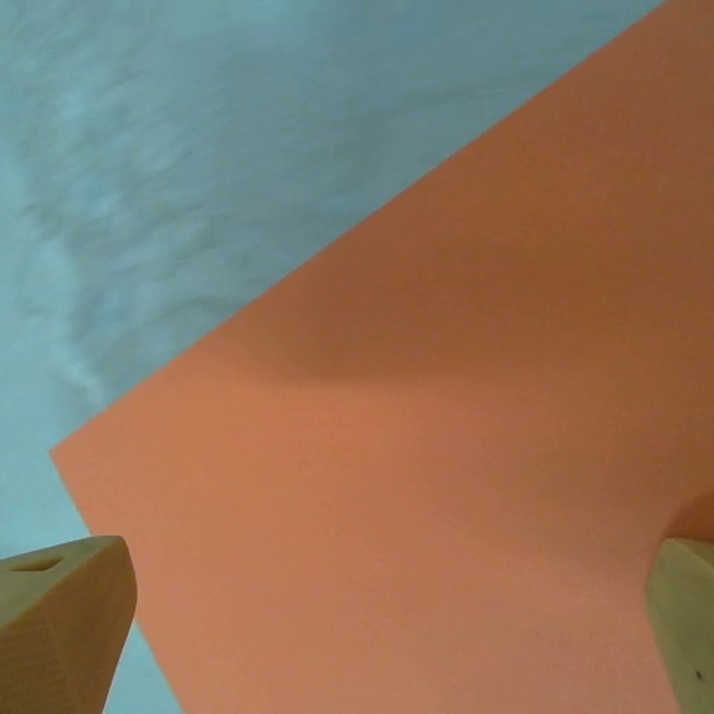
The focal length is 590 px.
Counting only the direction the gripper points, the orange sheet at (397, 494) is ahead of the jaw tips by 2 cm.
